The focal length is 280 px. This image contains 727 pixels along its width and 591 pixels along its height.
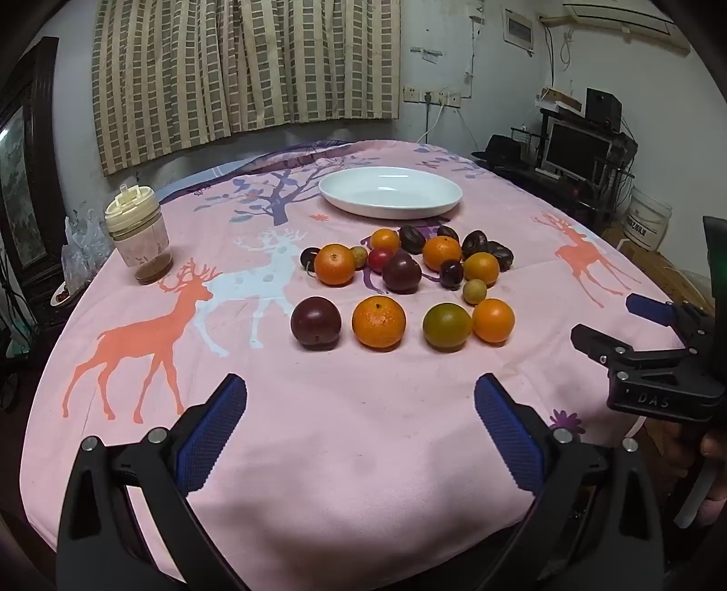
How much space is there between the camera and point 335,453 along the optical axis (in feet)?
0.51

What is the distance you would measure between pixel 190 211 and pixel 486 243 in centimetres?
54.4

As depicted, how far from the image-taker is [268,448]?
156 millimetres

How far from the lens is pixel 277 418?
0.18 m

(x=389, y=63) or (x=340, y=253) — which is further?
(x=389, y=63)

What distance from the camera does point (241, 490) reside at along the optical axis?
0.424 feet

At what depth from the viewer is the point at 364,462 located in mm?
148

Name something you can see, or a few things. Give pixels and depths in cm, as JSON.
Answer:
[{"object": "white plate", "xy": [390, 191], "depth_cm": 52.1}]

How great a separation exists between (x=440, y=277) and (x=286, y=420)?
203 millimetres

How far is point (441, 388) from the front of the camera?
0.631 feet

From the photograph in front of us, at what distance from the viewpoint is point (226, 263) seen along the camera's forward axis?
1.088 feet

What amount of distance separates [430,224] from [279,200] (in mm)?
284

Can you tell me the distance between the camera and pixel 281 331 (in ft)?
0.80

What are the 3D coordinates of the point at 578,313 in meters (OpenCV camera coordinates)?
(0.246, 0.016, 0.244)

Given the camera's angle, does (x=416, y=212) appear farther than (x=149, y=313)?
Yes

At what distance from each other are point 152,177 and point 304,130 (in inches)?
30.67

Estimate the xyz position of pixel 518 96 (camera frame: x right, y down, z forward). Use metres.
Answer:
(0.973, -1.239, 1.164)

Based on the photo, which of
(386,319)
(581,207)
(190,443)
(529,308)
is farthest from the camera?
(581,207)
